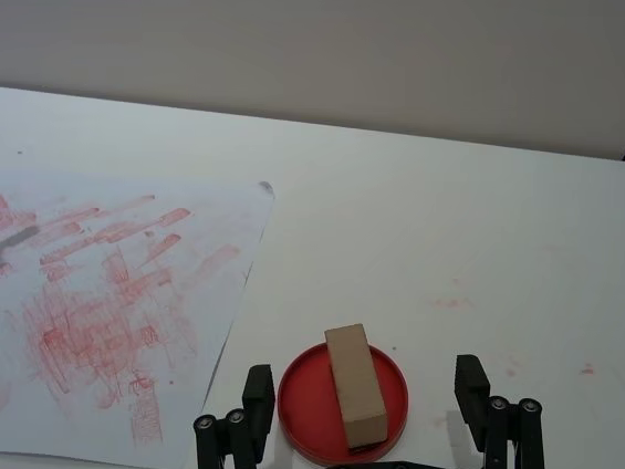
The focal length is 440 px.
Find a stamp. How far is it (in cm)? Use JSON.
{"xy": [354, 383], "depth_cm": 19.3}
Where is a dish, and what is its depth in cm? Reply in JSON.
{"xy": [297, 408], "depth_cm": 20.9}
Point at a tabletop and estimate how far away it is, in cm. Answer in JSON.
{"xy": [454, 304], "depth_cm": 26.8}
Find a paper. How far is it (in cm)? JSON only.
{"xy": [101, 306], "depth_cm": 25.3}
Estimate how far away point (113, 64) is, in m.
0.384
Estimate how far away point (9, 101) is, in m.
0.393
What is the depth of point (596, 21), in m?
0.313
